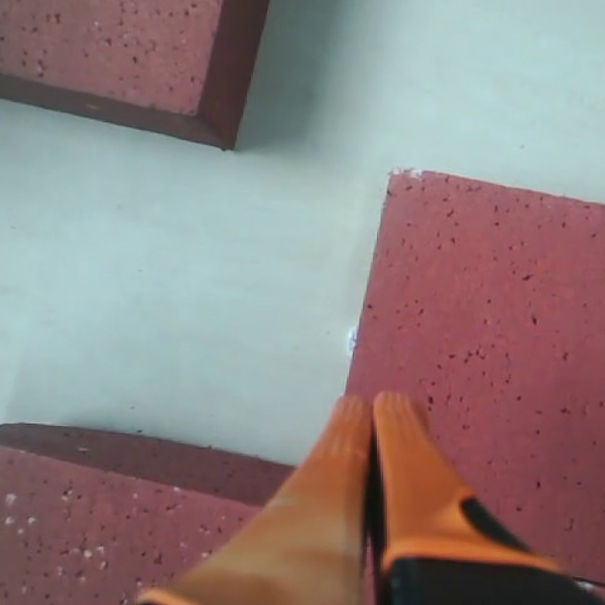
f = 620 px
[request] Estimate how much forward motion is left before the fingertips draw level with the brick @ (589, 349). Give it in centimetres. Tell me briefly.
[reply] Approx. 7.8 cm.
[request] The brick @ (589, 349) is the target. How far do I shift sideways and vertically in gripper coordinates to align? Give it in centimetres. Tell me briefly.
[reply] Shift 7.0 cm to the right and 2.1 cm down.
